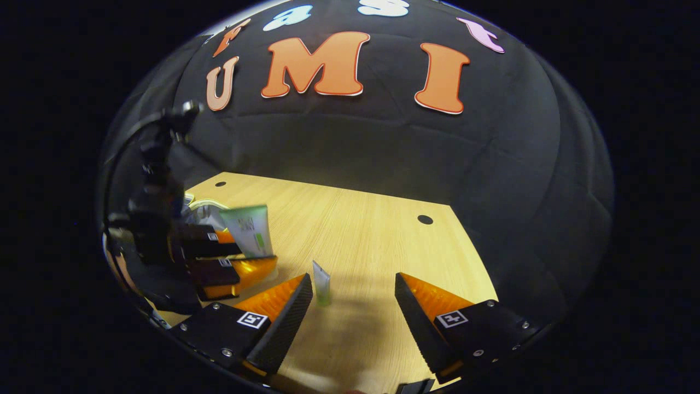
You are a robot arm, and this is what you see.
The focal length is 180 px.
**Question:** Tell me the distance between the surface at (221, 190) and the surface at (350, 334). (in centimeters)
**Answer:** about 71 cm

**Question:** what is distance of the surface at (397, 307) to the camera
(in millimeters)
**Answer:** about 258 mm

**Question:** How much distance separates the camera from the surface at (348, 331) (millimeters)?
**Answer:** about 211 mm

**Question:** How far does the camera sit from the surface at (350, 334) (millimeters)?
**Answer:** about 206 mm

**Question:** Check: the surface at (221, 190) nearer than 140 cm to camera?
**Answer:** yes

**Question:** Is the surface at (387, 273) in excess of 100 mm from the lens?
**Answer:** yes

